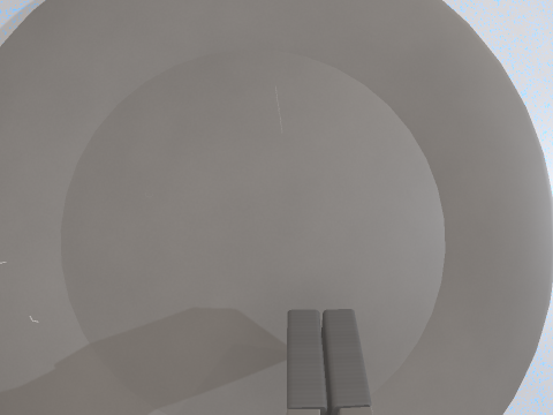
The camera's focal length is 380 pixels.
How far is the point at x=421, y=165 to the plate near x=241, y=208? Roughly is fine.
72 millimetres
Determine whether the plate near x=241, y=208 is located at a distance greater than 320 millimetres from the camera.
no
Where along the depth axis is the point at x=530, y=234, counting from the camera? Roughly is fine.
137 millimetres
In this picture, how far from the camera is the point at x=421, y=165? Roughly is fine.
143 millimetres
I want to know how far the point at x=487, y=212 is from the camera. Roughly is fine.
140 millimetres
